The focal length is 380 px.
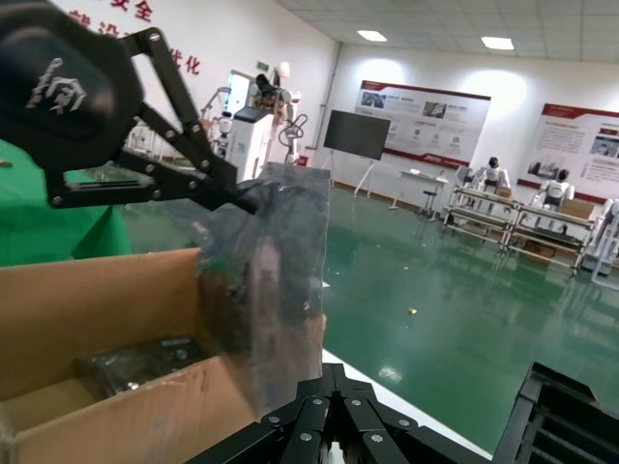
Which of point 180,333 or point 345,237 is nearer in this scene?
point 180,333

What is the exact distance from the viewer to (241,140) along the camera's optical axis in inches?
125.09

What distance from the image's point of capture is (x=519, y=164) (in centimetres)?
652.7

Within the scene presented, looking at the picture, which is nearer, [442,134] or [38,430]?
[38,430]

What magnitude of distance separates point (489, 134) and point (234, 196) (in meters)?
7.49

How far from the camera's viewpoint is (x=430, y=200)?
7.05 metres

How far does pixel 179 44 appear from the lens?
610.6 cm

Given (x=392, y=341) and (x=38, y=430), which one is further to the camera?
(x=392, y=341)

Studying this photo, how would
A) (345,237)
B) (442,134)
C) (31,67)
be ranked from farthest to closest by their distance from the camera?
(442,134)
(345,237)
(31,67)

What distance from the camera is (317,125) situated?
818.7 cm

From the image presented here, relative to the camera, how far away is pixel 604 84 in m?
5.88

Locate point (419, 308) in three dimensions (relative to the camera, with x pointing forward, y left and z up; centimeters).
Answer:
(291.9, -83.0, -57.4)

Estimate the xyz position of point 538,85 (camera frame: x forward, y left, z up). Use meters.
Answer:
(6.368, -3.849, 2.530)

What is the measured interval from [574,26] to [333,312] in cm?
558.3

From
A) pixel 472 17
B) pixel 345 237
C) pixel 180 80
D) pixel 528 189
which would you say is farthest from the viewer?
pixel 528 189

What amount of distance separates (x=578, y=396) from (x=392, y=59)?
26.928 feet

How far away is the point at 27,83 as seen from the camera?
0.17m

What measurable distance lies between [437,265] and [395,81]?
4.80 m

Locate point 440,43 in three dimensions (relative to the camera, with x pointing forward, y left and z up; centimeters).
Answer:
(692.0, -237.4, 352.6)

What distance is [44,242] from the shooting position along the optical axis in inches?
46.10

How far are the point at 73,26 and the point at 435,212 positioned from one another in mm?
7325

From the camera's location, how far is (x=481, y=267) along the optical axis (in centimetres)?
456.5

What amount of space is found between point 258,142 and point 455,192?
14.583 feet
